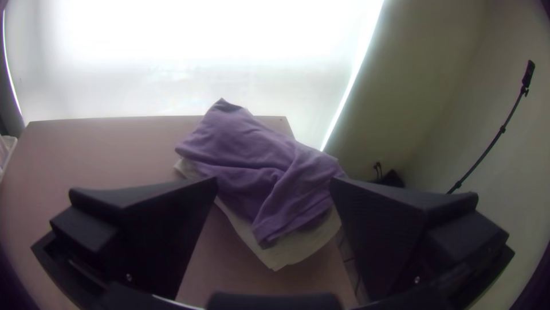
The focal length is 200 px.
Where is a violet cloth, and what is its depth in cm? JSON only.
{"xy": [274, 172], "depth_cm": 28.4}
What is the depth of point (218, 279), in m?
0.262
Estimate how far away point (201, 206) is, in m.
0.090
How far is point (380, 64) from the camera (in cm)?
73.7
